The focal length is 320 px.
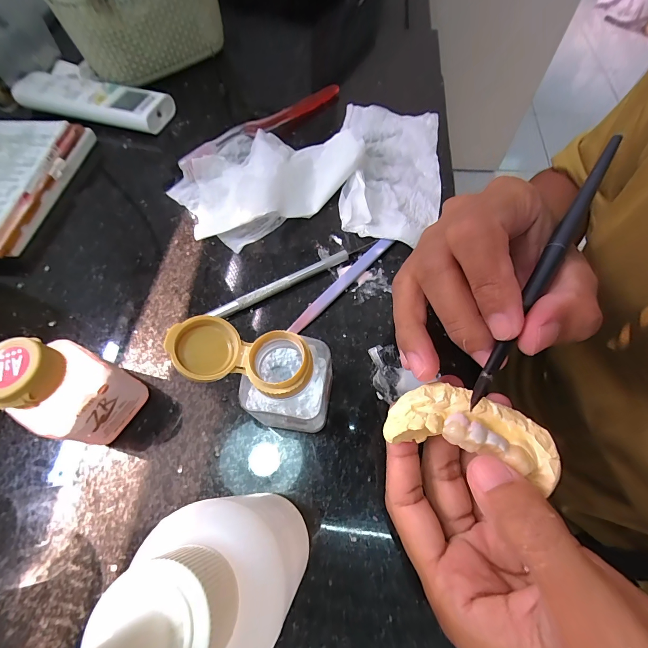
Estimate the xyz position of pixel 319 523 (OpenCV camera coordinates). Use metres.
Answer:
(-0.002, 0.105, 0.168)

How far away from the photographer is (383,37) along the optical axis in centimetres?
74.8

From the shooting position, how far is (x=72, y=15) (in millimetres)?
303

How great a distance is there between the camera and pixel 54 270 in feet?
0.84

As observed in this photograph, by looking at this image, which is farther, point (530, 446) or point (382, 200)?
point (382, 200)

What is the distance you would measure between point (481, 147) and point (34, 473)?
1417 millimetres

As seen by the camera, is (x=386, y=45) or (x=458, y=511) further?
(x=386, y=45)

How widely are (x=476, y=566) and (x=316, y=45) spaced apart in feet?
2.55

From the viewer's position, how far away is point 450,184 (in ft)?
0.90

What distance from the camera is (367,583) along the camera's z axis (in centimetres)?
15.7

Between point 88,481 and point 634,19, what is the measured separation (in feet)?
9.90

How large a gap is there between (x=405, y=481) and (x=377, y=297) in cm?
12.2

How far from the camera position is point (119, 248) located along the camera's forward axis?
10.36 inches

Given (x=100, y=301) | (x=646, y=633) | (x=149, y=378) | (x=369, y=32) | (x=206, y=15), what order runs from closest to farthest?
(x=646, y=633) → (x=149, y=378) → (x=100, y=301) → (x=206, y=15) → (x=369, y=32)

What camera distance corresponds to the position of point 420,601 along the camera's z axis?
15.2 cm

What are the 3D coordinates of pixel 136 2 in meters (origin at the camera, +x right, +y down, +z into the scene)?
(-0.181, -0.311, 0.309)

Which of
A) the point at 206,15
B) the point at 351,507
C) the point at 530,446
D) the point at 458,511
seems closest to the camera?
the point at 530,446

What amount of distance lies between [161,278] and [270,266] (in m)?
0.08

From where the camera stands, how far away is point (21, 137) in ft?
0.97

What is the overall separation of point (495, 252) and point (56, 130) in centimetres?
39.1

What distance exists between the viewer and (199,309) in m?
0.23

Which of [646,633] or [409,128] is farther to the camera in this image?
[409,128]

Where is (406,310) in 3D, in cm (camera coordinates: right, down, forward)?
(3.9, -0.6, 15.0)
